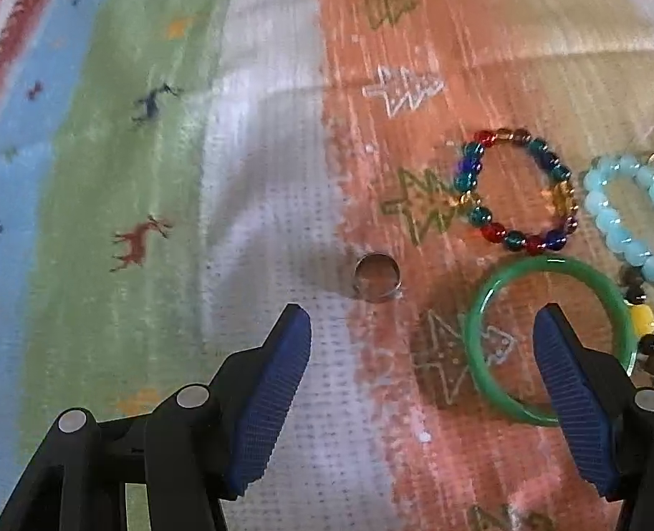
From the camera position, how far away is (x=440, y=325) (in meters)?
0.171

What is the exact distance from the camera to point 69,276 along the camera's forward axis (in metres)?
0.207

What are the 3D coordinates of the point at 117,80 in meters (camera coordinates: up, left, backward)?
(0.113, 0.145, -0.250)

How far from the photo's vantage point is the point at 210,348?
18.1 cm

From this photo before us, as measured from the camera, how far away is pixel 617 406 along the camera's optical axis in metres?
0.067

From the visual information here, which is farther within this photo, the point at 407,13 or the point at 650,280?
the point at 407,13

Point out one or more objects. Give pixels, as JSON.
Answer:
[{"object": "small metal ring", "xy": [378, 278]}, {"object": "multicoloured bead bracelet", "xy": [518, 198]}, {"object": "pale blue bead bracelet", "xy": [645, 225]}, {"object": "green bangle", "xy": [475, 340]}]

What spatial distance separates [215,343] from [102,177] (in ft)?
0.394

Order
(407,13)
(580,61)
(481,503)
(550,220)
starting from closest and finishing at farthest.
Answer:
(481,503)
(550,220)
(580,61)
(407,13)

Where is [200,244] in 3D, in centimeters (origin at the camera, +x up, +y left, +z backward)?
(0.8, 5.9, -19.8)

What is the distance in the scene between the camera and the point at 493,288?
171 mm

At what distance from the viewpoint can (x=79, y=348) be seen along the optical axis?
0.192 metres

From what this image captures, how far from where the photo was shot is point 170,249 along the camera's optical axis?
200 mm

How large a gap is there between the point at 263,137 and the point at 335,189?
0.050 metres

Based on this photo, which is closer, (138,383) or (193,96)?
(138,383)

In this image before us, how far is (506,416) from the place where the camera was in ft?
0.506

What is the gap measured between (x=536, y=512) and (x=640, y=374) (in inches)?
2.83

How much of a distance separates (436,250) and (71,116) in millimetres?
247
